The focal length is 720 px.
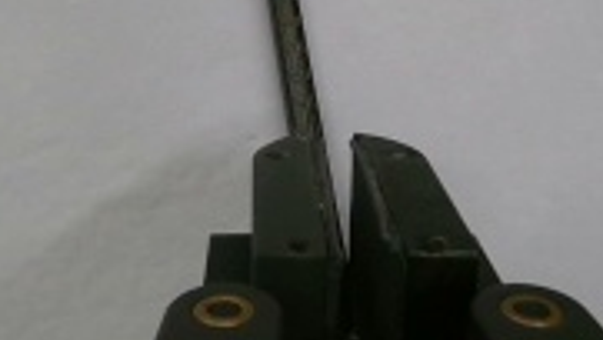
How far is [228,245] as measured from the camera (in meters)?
0.085

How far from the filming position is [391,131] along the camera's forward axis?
0.121 metres

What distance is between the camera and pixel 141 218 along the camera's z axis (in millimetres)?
111

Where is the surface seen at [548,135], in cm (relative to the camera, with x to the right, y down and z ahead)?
(4.2, -0.6, 12.4)

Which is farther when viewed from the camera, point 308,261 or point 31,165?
point 31,165

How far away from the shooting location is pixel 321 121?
0.392ft

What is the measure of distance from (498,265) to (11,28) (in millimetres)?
88

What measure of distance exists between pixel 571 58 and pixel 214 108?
64mm

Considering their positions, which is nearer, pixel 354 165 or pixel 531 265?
pixel 354 165

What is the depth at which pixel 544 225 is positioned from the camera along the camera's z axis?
4.69 inches

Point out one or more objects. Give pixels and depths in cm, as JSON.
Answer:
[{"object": "rod", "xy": [281, 8], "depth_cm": 12.4}]

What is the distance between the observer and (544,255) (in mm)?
118

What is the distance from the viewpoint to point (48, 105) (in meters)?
0.114

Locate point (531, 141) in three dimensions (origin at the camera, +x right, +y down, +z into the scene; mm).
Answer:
(39, -5, 123)

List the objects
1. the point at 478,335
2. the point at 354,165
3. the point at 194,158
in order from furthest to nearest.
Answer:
1. the point at 194,158
2. the point at 354,165
3. the point at 478,335

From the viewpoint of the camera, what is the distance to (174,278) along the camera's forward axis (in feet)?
0.357
